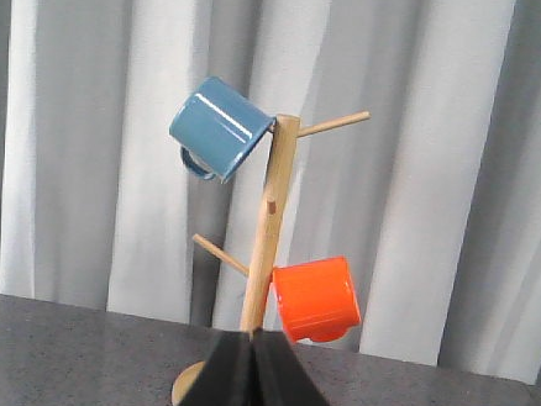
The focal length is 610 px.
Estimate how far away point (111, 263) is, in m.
0.75
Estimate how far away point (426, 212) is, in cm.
67.7
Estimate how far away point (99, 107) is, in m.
0.71
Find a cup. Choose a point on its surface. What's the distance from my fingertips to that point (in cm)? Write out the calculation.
Where the fingertips would meet: pixel (264, 395), depth ≈ 11.7 cm
Cup: pixel (219, 126), depth ≈ 50.4 cm
Ahead = object depth − fingertip depth = 50.4 − 11.7 = 38.7 cm
Right of the fingertips ≈ -2.8 cm
Down from the fingertips ≈ -11.7 cm
Total distance = √(ahead² + right² + down²) = √(38.7² + (-2.8)² + (-11.7)²) = 40.5 cm
